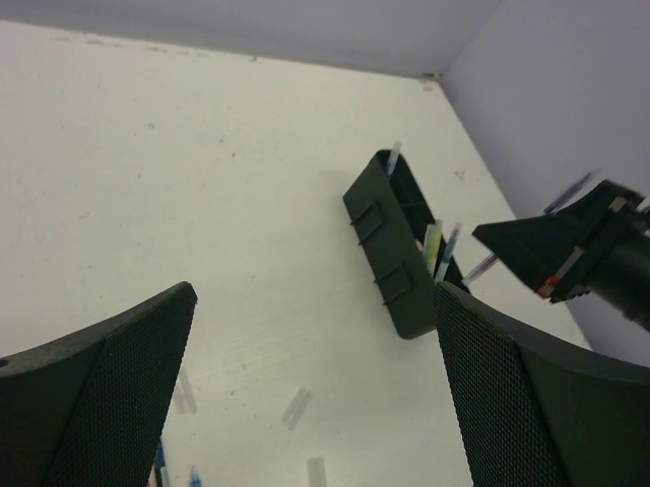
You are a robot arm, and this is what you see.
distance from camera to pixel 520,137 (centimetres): 79.7
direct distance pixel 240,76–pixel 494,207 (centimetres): 51.5
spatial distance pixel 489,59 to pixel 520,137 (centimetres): 19.1
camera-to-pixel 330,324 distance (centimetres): 48.6
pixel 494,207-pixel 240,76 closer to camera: pixel 240,76
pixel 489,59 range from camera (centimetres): 84.1
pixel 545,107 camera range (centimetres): 74.9
